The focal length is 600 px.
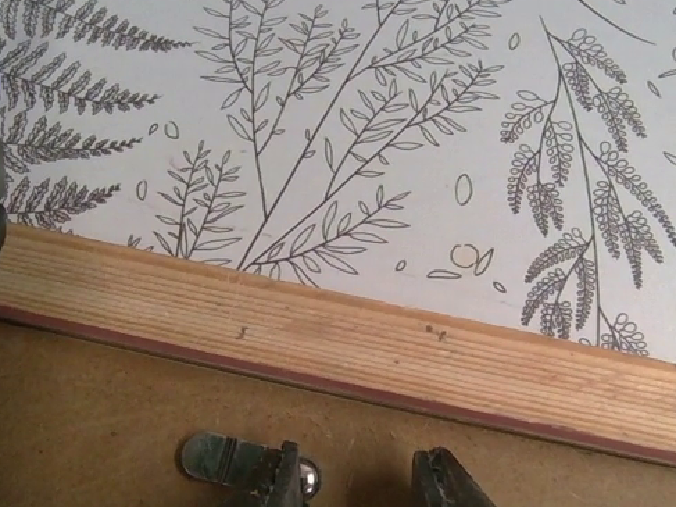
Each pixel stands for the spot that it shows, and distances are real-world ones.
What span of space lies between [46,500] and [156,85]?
95 millimetres

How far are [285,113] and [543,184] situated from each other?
0.205ft

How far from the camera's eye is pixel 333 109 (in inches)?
5.70

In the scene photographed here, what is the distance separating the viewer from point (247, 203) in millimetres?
134

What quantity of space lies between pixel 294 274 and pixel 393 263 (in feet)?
0.07

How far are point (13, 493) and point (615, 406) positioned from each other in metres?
0.10

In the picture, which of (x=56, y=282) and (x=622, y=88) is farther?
(x=622, y=88)

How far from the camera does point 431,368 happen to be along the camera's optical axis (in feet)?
0.33

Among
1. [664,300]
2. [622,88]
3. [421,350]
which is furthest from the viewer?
[622,88]

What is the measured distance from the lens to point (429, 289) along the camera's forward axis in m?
0.13

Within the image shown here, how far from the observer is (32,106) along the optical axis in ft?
0.47

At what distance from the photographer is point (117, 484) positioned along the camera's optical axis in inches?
4.08

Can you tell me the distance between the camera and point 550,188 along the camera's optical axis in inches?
5.39

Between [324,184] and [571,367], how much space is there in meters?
0.07

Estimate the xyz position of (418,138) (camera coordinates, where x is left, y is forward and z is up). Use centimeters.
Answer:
(-1.9, 14.2, 2.7)

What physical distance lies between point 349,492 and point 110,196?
8.1 cm

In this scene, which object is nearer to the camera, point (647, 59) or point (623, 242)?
point (623, 242)

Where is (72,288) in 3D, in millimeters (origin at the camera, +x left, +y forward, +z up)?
(49, 111, -6)

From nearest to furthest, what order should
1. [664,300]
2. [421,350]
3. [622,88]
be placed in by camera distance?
[421,350]
[664,300]
[622,88]

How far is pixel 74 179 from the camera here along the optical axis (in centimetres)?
13.5

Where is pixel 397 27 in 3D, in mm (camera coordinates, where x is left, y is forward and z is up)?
(-15, 156, 58)

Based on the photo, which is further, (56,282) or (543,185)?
(543,185)

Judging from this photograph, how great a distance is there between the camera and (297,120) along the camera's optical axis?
14.3 cm
